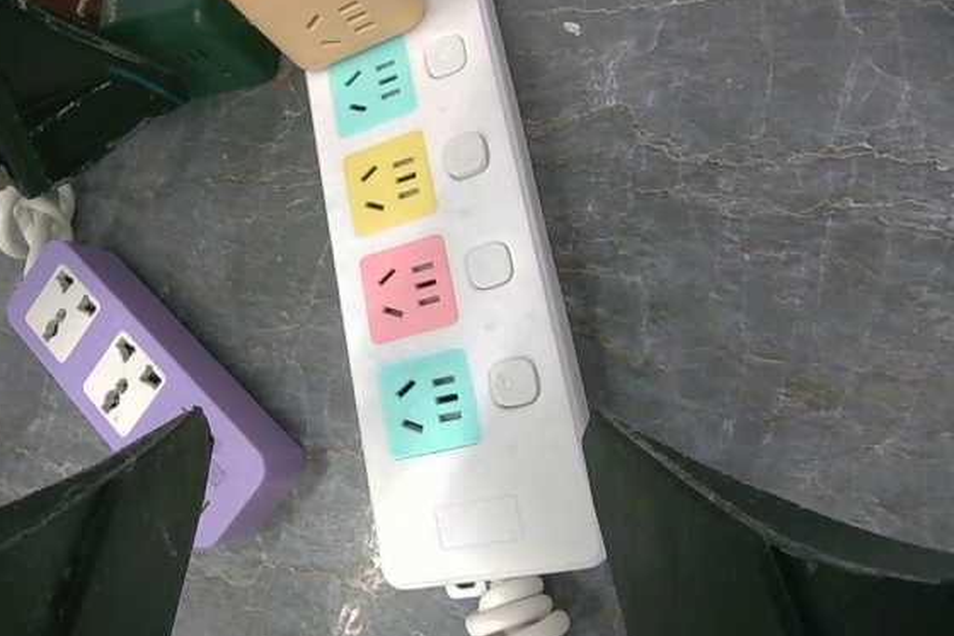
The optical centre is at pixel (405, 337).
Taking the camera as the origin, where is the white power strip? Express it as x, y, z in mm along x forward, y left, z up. 226, -22, -22
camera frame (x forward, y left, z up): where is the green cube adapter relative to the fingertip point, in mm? 123, 97, 156
